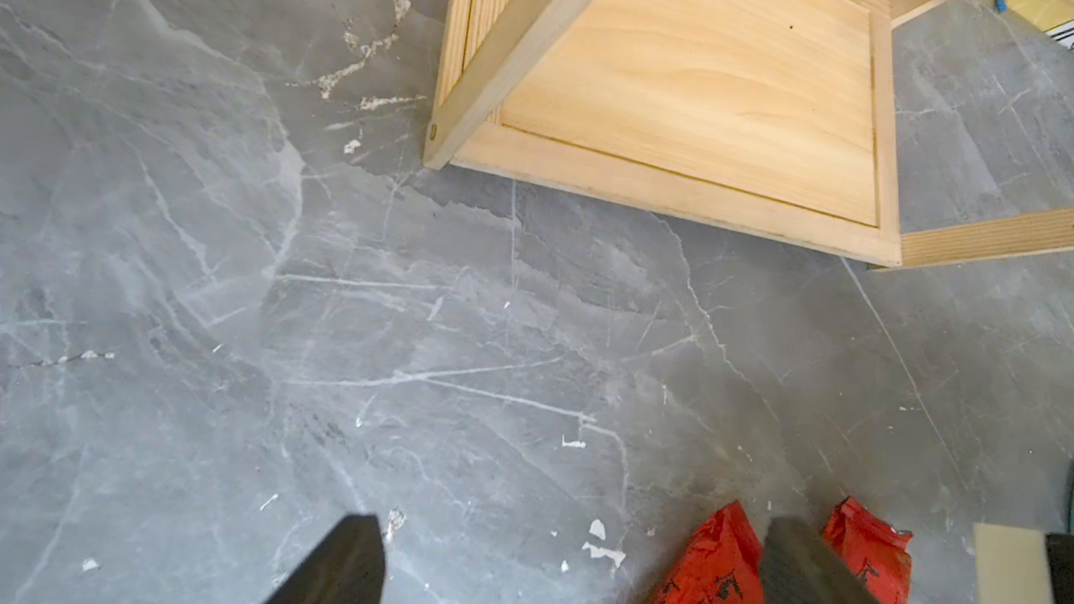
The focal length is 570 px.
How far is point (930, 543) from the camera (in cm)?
36.9
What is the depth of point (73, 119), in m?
0.21
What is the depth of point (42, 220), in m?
0.20
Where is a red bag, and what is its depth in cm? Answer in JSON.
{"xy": [862, 537], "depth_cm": 31.8}
